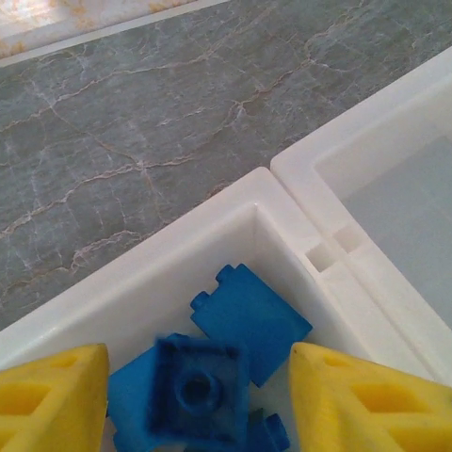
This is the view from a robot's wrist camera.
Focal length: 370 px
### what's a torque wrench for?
It tightens a bolt or nut to a set torque.

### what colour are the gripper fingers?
The gripper fingers are yellow.

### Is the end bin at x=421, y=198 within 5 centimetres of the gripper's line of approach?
no

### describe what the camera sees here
Two gripper fingers reach over a white bin with several toy bricks in it, next to another white bin on a veined stone-look surface.

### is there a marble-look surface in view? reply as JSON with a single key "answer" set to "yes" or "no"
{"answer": "yes"}

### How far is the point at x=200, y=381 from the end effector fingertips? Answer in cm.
3

